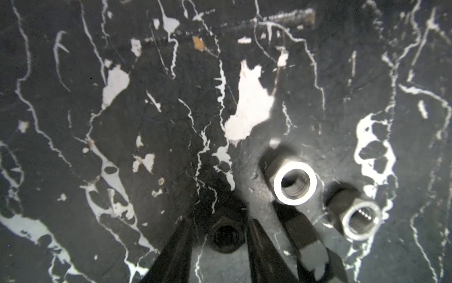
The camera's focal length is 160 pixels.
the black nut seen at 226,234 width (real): 1.9 cm
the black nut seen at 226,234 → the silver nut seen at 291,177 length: 5.0 cm
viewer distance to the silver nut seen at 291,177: 9.5 cm
